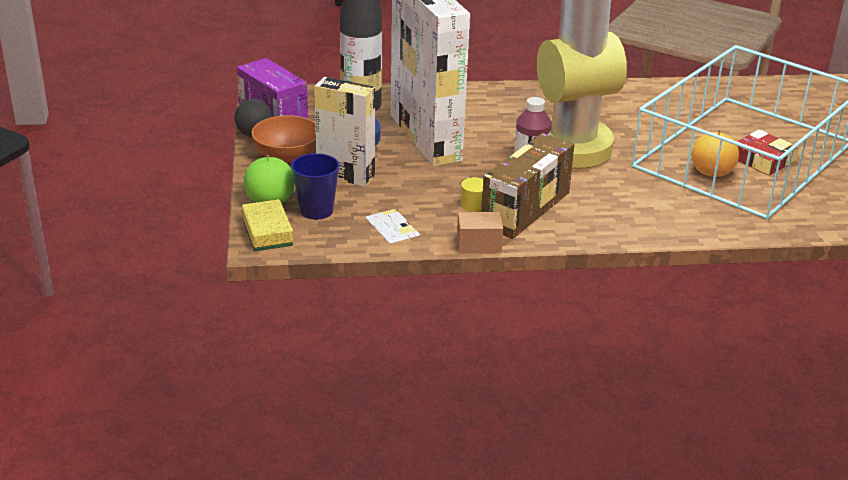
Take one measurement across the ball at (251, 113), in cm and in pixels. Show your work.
True size ~ 6.3 cm
Opposite edges: (238, 128), (263, 102)
Size in pixels = sqrt((263 - 238)**2 + (128 - 102)**2) = 36 px
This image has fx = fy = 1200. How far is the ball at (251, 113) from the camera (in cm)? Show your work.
Distance = focal length * true size / size in pixels = 1200 * 6.3 / 36 = 210.0 cm
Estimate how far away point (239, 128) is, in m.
2.108
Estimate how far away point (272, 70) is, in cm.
219.0
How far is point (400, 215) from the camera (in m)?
1.928
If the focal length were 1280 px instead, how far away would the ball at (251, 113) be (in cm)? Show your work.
Distance = focal length * true size / size in pixels = 1280 * 6.3 / 36 = 224.0 cm
